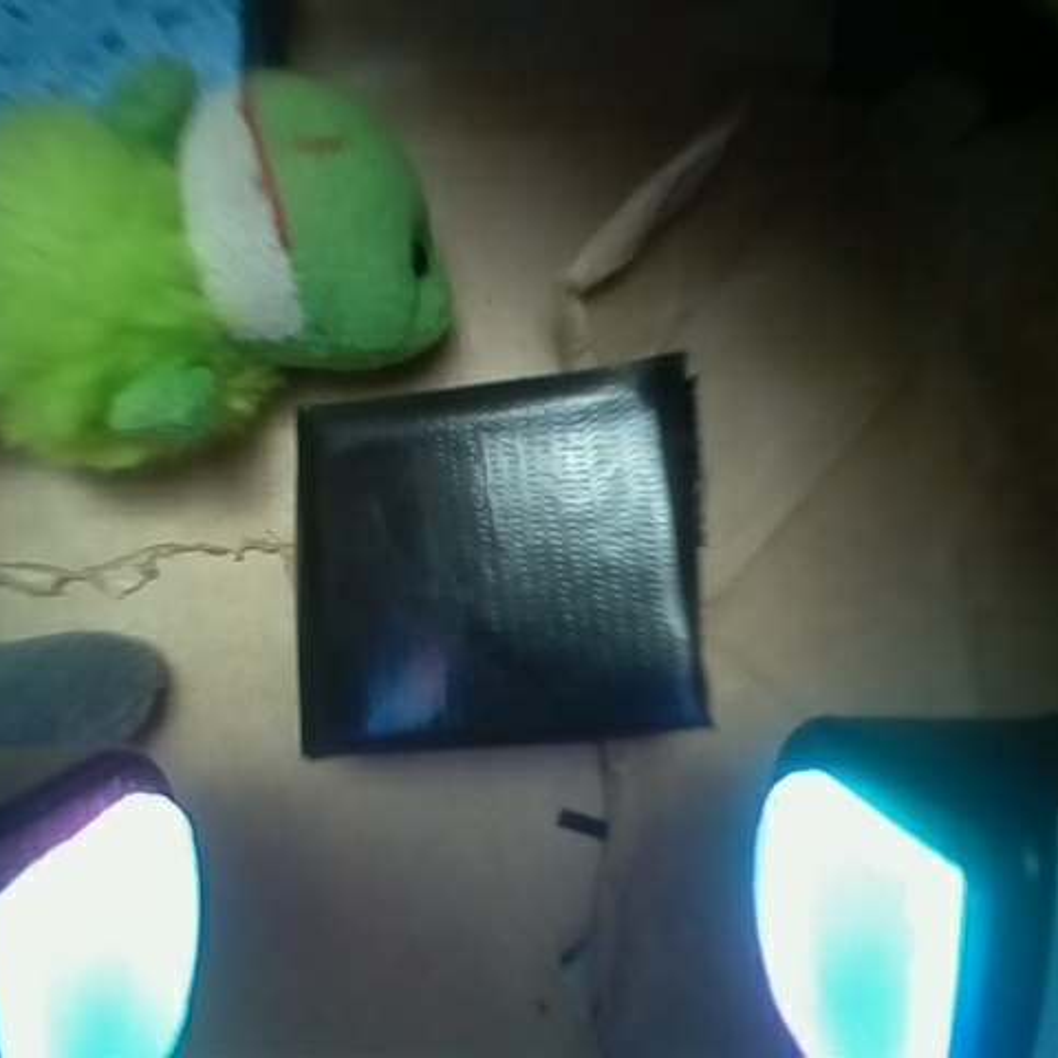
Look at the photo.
**Determine the physical width of the black box. A rough figure will do.**
45mm

**From the green frog plush @ (144, 263), how far is the black box @ (497, 552)? A rough figure will do.**
52mm

